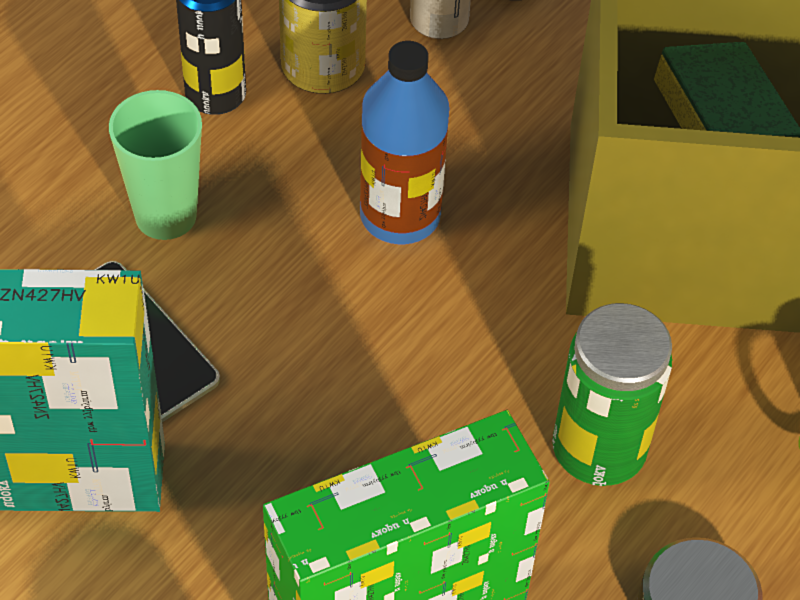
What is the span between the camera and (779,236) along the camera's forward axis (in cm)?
137.9

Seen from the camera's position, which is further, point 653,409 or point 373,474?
point 653,409

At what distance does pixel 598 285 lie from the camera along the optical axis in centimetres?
144.5

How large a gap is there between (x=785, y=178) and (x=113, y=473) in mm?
525

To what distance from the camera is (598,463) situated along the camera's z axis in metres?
1.358

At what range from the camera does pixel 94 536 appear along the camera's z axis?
4.438 ft

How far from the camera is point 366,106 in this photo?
1.419 m

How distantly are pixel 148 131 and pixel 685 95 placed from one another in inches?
16.75

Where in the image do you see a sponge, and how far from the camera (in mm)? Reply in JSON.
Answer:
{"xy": [722, 91], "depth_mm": 1416}

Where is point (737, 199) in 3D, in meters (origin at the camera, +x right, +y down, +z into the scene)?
(0.246, -0.073, 1.347)

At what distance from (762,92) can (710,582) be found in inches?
15.03

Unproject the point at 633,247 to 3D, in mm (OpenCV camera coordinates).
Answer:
(177, -40, 1403)

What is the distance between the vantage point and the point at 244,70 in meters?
1.573

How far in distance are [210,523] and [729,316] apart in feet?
1.448

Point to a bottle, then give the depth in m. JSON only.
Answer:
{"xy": [403, 149], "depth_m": 1.417}

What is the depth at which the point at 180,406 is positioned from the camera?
1411 mm

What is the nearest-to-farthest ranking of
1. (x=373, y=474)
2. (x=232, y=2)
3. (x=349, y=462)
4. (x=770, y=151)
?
1. (x=373, y=474)
2. (x=770, y=151)
3. (x=349, y=462)
4. (x=232, y=2)

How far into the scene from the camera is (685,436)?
141.8 cm

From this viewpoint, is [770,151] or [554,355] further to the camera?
[554,355]
